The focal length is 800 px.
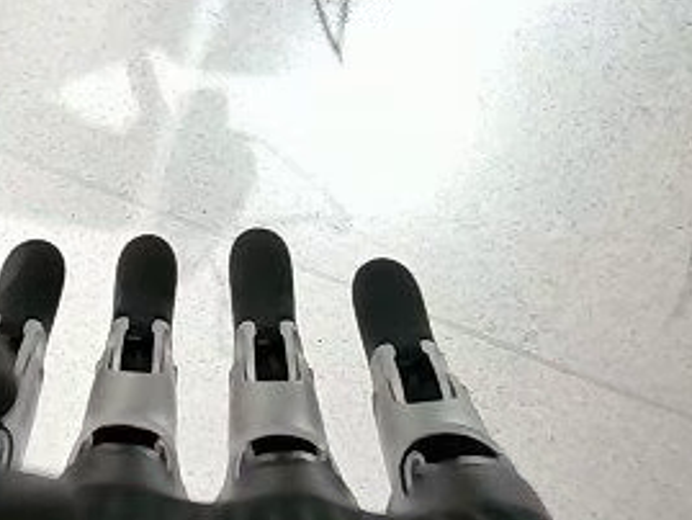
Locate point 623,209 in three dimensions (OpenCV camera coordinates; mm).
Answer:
(193, -42, 647)

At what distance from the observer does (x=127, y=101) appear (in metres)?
0.602

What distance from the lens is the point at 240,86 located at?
60.3cm

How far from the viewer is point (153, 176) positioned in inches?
24.46

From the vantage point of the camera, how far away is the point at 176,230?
63.6 cm

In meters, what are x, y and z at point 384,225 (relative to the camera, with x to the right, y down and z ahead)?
(0.028, -0.027, 0.642)

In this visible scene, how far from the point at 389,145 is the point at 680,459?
0.312m

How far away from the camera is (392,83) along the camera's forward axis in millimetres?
608

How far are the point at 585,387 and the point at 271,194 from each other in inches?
10.62

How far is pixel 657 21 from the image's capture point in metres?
0.604

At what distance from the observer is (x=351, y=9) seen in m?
0.588

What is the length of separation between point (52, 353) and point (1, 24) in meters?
0.277

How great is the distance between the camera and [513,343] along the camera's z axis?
2.219 ft

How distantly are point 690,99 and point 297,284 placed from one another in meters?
0.306

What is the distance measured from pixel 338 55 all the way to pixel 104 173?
20.6cm

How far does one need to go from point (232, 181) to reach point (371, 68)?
0.450ft

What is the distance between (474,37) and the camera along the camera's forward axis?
23.63 inches

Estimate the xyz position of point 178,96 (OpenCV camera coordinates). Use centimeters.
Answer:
(-12.6, -12.3, 60.3)
